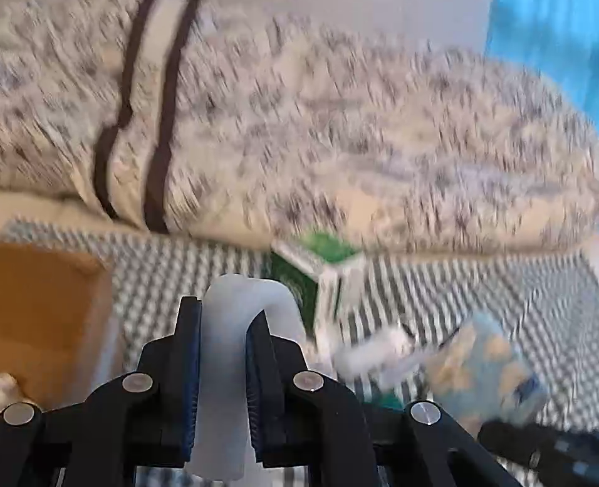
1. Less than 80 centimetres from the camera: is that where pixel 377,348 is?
Yes
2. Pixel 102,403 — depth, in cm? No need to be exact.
7 centimetres
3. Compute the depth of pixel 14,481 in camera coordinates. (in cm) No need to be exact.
4 centimetres
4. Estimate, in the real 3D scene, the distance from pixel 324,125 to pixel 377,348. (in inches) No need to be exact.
18 inches
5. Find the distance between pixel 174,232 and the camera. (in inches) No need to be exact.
22 inches
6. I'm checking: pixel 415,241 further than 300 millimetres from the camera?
Yes
